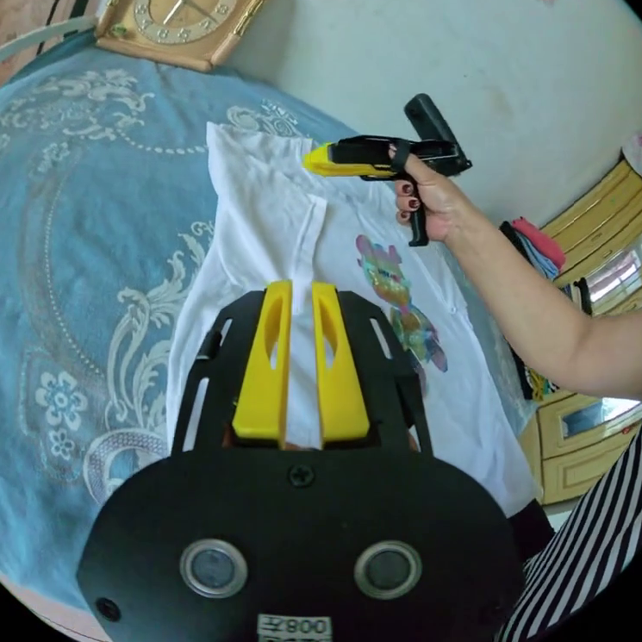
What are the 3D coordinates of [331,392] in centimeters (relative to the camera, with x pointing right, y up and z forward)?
(0.3, -2.3, 7.5)

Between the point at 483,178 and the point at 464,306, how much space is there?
102.4 cm

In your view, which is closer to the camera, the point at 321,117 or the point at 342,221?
the point at 342,221

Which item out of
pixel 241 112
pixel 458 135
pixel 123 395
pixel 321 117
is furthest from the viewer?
pixel 458 135

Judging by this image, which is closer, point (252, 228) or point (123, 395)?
point (123, 395)

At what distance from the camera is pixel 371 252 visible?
1.456 ft

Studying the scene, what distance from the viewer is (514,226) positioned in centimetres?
118.1

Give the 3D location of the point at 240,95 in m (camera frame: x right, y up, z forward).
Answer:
(-0.200, 0.579, 0.424)

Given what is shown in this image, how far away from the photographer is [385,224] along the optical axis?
533 millimetres

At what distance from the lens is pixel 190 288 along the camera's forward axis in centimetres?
22.0

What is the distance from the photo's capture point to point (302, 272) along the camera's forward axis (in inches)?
11.95

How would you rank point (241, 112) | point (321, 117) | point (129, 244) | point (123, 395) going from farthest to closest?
point (321, 117) > point (241, 112) > point (129, 244) > point (123, 395)

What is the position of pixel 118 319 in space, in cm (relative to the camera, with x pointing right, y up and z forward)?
(-17.8, -0.4, 16.7)

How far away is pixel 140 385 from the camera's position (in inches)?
6.42

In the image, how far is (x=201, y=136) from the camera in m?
0.300

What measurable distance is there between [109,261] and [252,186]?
0.231 m

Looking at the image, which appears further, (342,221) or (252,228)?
(342,221)

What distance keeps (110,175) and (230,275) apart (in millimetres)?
215

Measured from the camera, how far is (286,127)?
0.472m

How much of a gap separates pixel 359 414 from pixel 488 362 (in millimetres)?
720

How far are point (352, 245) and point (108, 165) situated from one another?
0.405 m

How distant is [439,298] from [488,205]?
49.98 inches

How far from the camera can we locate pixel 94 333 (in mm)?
149
